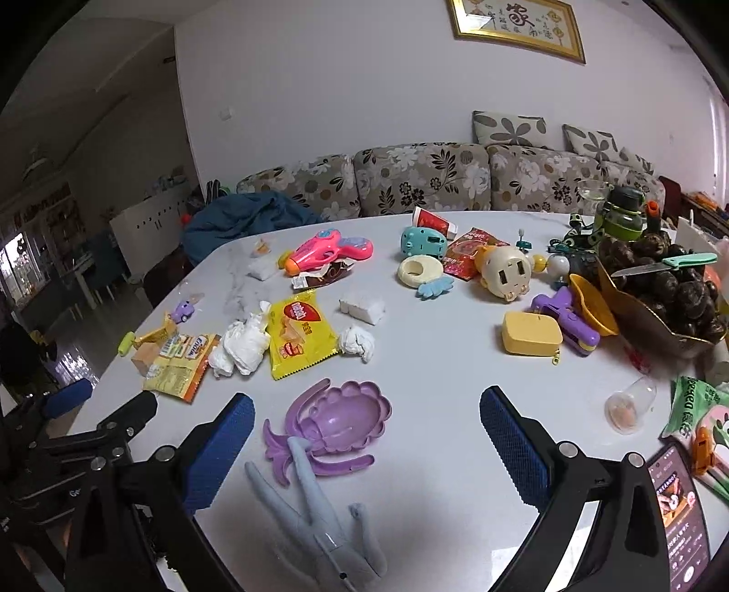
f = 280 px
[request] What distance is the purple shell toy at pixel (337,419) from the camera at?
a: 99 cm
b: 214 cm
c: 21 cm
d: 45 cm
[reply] c
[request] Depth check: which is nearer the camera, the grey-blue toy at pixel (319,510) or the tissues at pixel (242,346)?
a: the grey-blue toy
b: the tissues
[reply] a
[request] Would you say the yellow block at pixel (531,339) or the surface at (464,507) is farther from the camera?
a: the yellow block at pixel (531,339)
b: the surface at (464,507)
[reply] a
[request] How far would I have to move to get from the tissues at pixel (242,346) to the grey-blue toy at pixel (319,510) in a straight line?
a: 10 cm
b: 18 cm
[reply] b
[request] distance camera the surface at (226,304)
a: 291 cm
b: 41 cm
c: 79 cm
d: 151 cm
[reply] b
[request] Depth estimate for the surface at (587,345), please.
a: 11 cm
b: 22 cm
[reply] b
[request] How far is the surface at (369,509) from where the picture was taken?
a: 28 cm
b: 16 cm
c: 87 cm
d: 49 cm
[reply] b
